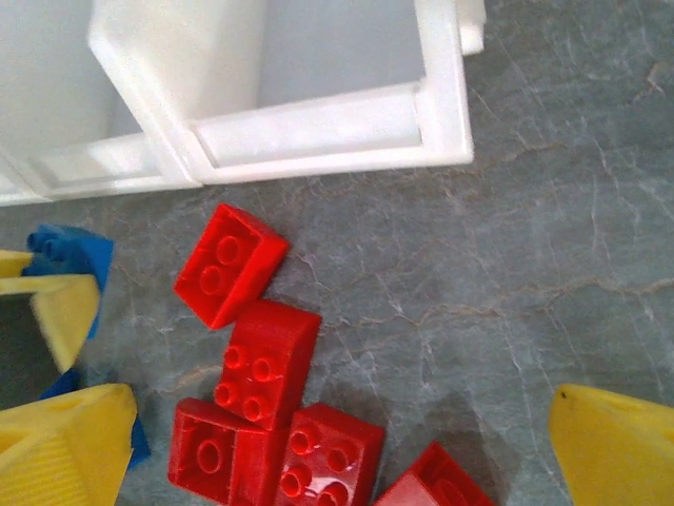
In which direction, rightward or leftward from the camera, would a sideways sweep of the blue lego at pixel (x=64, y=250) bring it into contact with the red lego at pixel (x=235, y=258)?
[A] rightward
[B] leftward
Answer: [A]
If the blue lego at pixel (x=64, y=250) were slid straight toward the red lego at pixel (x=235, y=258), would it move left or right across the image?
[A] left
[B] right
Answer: [B]
